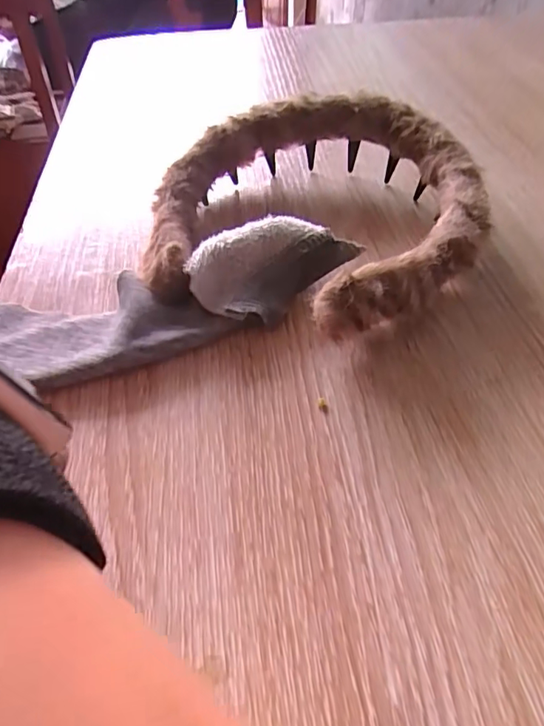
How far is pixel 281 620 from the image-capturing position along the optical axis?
0.449ft

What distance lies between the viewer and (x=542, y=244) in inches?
9.95

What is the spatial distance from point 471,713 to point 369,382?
0.339 ft

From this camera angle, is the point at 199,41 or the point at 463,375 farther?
the point at 199,41

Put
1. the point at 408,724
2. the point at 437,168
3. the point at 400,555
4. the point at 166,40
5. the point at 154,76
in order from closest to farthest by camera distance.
the point at 408,724 → the point at 400,555 → the point at 437,168 → the point at 166,40 → the point at 154,76

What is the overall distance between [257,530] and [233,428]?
1.49 inches

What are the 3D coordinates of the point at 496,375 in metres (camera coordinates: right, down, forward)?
(0.082, 0.004, 0.195)

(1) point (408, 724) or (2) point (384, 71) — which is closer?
(1) point (408, 724)

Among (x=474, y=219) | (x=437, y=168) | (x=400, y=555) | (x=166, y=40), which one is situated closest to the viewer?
(x=400, y=555)

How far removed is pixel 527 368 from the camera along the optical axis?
199 mm

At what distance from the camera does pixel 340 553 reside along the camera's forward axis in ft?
0.49

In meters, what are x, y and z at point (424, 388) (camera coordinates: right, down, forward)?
(0.055, 0.009, 0.190)

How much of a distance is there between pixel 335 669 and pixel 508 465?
0.08 metres

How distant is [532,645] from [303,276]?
0.489 feet

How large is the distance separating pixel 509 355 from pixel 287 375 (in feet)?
0.28

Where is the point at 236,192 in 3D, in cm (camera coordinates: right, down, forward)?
(-2.0, -9.7, 30.2)

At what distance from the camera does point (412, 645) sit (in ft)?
0.43

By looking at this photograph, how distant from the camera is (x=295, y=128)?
28.0 centimetres

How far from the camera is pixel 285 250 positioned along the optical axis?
223mm

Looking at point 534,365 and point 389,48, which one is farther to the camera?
point 389,48

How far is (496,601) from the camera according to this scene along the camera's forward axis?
139mm

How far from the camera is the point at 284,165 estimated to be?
1.007 ft

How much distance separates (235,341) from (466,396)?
0.09 m
